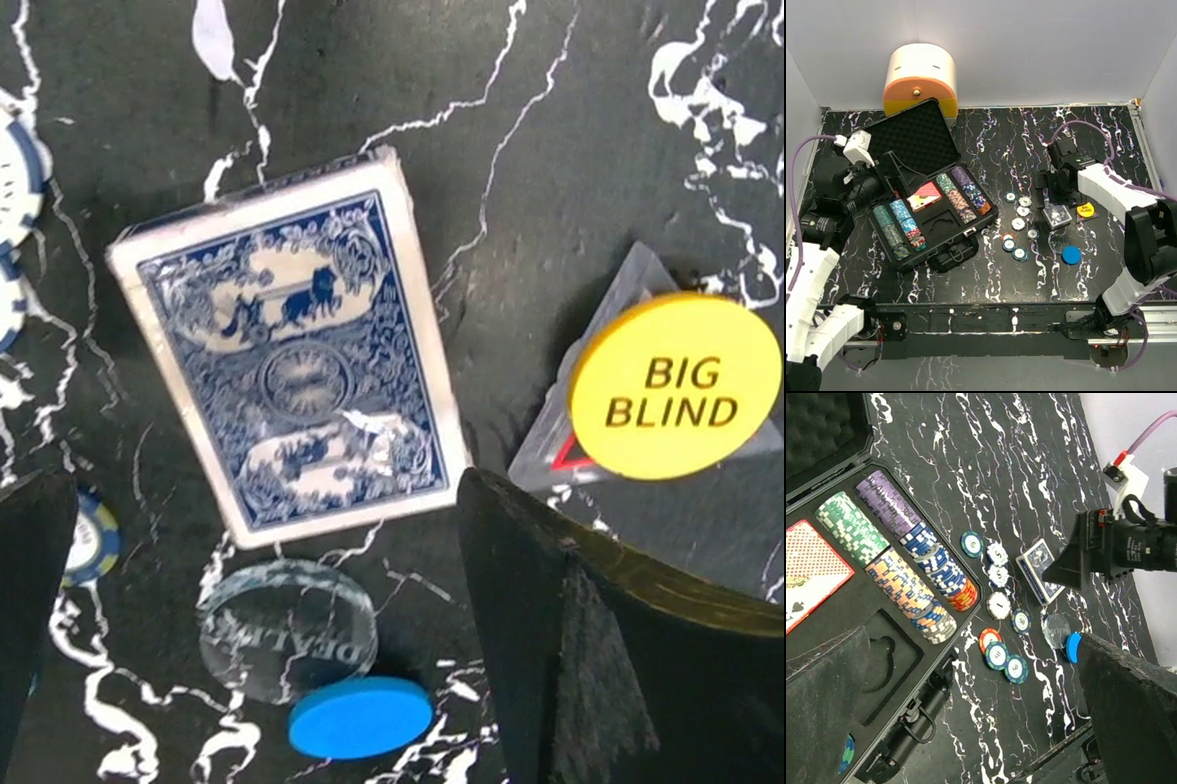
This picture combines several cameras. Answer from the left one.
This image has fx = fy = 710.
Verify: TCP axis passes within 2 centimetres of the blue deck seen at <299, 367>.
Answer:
Yes
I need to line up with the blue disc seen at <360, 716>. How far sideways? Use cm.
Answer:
Right by 2.9 centimetres
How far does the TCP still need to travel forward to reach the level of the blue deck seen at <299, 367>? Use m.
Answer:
Approx. 0.030 metres
